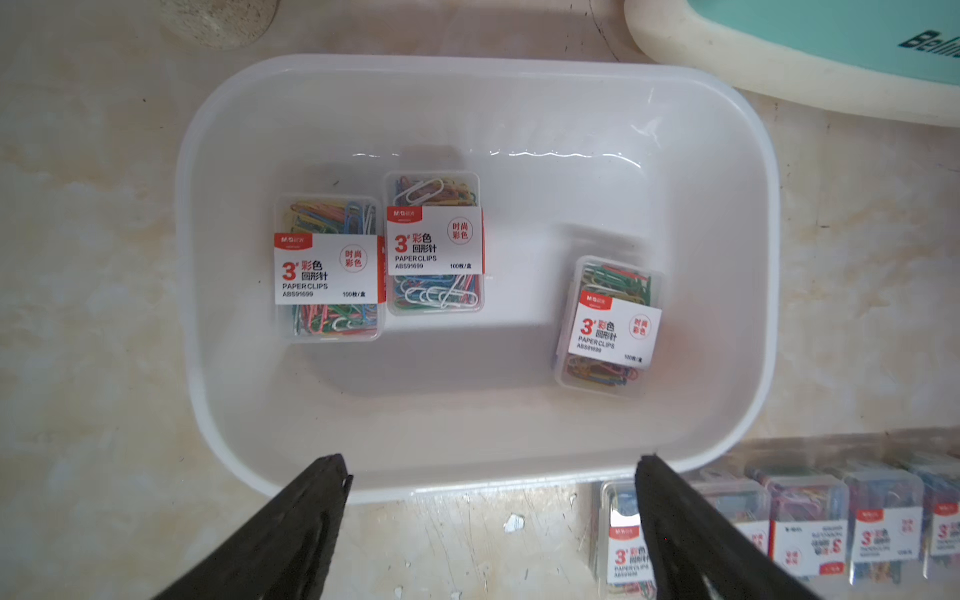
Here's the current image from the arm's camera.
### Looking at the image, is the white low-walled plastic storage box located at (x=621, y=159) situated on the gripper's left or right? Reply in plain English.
Compared with the jaws, the white low-walled plastic storage box located at (x=621, y=159) is off to the right.

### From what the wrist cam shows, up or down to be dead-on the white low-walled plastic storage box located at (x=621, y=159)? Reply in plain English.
For the fingers to point right at the white low-walled plastic storage box located at (x=621, y=159), the wrist-cam view says move up.

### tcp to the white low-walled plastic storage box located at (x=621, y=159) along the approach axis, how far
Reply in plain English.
Ignoring sideways offset, the white low-walled plastic storage box located at (x=621, y=159) is ahead of the fingertips along the gripper's pointing direction by 14.5 cm.

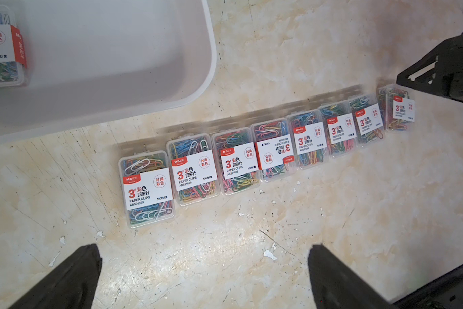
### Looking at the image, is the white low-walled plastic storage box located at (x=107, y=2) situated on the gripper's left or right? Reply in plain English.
Compared with the jaws, the white low-walled plastic storage box located at (x=107, y=2) is off to the left.

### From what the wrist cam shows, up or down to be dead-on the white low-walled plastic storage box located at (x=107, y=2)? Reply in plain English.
For the fingers to point right at the white low-walled plastic storage box located at (x=107, y=2), the wrist-cam view says move up.

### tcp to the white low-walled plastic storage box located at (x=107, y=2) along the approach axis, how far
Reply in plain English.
Ignoring sideways offset, the white low-walled plastic storage box located at (x=107, y=2) is ahead of the fingertips along the gripper's pointing direction by 22.1 cm.

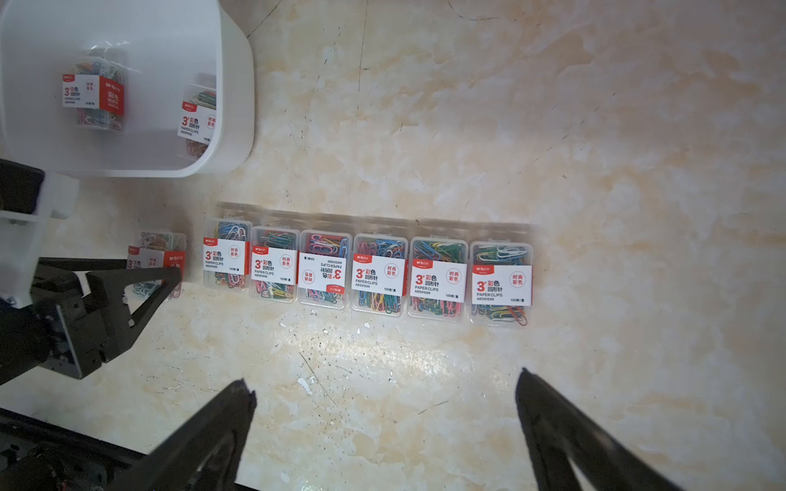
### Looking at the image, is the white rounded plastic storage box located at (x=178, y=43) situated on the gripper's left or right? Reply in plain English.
Compared with the jaws, the white rounded plastic storage box located at (x=178, y=43) is off to the left.

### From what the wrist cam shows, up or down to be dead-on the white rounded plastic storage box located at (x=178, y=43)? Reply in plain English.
For the fingers to point right at the white rounded plastic storage box located at (x=178, y=43), the wrist-cam view says move up.

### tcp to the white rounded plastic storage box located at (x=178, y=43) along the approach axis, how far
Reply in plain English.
Ignoring sideways offset, the white rounded plastic storage box located at (x=178, y=43) is ahead of the fingertips along the gripper's pointing direction by 28.9 cm.

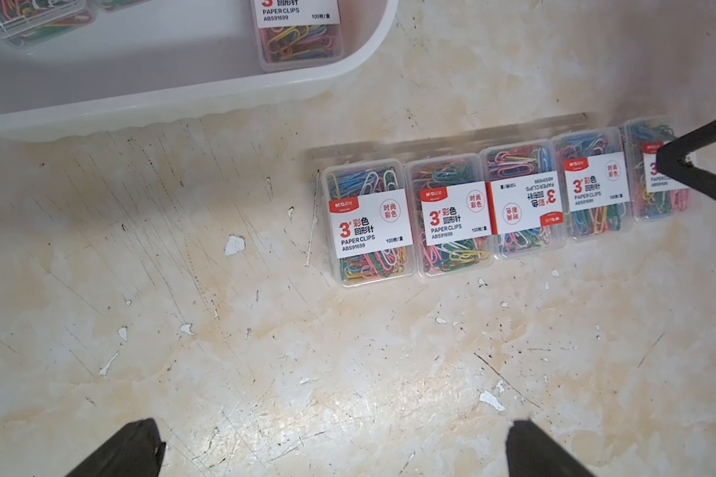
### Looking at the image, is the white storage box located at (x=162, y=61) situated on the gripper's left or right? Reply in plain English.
Compared with the jaws, the white storage box located at (x=162, y=61) is off to the left.

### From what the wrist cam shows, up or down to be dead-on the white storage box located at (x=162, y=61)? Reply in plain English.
For the fingers to point right at the white storage box located at (x=162, y=61), the wrist-cam view says move up.

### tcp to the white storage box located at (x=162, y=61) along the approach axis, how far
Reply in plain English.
Ignoring sideways offset, the white storage box located at (x=162, y=61) is ahead of the fingertips along the gripper's pointing direction by 18.1 cm.

